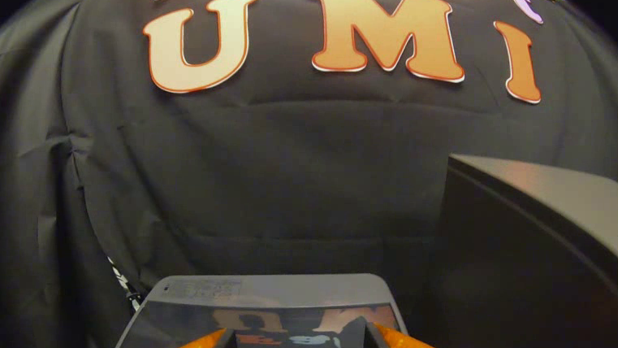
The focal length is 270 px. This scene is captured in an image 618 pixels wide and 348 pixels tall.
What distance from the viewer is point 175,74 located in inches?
23.19

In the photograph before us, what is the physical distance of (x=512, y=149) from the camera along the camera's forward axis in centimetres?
59.6

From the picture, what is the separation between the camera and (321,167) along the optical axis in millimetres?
637

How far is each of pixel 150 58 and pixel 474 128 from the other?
2.870ft

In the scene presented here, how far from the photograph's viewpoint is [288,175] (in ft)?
2.121

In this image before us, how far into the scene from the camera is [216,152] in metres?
0.640

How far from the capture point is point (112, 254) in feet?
2.078

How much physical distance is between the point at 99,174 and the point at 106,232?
20.7cm

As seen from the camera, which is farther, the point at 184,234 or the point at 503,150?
the point at 184,234

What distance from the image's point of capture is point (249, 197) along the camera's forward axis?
0.669m

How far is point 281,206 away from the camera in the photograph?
2.192ft

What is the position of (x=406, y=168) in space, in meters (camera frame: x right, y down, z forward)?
(0.238, -0.023, 0.628)

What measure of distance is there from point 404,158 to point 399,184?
0.076 m

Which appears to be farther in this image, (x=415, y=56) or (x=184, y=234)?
(x=184, y=234)

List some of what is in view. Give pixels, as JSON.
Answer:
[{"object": "dark grey box", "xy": [552, 266]}, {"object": "glass lid", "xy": [260, 315]}]

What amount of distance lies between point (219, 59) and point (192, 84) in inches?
3.85

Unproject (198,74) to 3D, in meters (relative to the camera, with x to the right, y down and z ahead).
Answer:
(-0.266, -0.301, 0.588)
